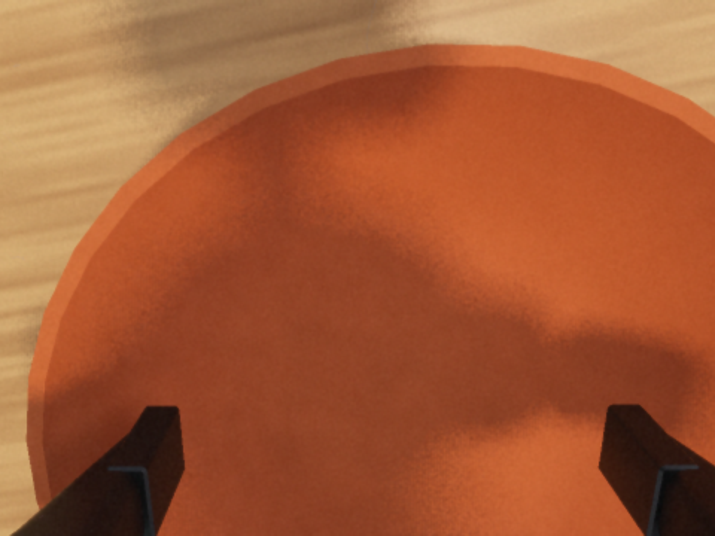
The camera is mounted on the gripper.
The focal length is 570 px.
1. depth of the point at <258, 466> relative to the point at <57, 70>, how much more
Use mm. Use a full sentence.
Relative to the point at <57, 70>, the point at <258, 466> is further back by 23 mm.
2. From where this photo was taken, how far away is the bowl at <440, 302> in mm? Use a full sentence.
In camera coordinates, the bowl at <440, 302> has a depth of 130 mm.
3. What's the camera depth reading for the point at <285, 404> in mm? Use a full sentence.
From where the picture was taken, the point at <285, 404> is about 138 mm away.
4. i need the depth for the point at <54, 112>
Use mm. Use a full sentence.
The depth of the point at <54, 112> is 121 mm.
